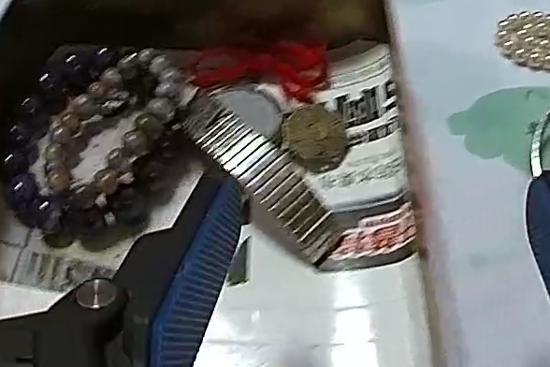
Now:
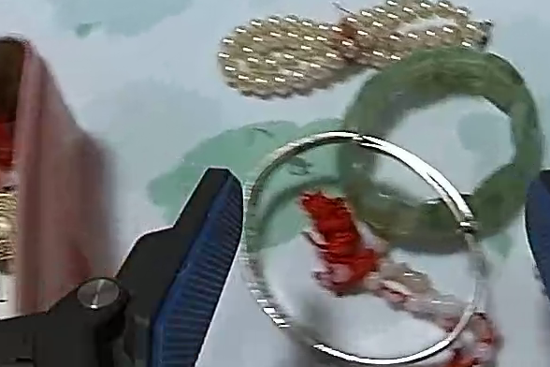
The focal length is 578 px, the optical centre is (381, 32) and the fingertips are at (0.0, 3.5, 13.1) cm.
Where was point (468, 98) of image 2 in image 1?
out of view
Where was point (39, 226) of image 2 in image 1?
[409, 130]
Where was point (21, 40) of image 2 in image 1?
out of view
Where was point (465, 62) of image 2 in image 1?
out of view
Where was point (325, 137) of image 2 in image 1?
out of view
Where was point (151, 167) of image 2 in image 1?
[447, 106]
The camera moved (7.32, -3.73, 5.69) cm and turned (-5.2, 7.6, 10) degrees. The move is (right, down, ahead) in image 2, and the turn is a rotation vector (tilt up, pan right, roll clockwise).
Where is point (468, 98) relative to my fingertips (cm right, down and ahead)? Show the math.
Match in image 1: out of view, so can't triangulate
Estimated depth ≈ 19.2 cm
Right of the camera = (x - centre x) · depth / focal length = (468 - 381) · 19.2 / 578 = 2.9 cm
Down from the camera = (y - centre y) · depth / focal length = (98 - 32) · 19.2 / 578 = 2.2 cm
From the fingertips = (right, down, depth) - fingertips = (2.9, 2.2, 19.2) - (0.0, 3.5, 13.1) = (2.9, -1.3, 6.1) cm
Is that point where the fingertips would close? no
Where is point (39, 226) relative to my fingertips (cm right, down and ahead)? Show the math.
Match in image 1: (409, 130)
Lens distortion: too large to triangulate
Estimated depth ≈ 12.0 cm
Right of the camera ≈ -8.5 cm
Down from the camera ≈ 4.8 cm
From the fingertips = (right, down, depth) - fingertips = (-8.5, 4.8, 12.0) - (0.0, 3.5, 13.1) = (-8.5, 1.3, -1.1) cm
Is that point where the fingertips would close? no
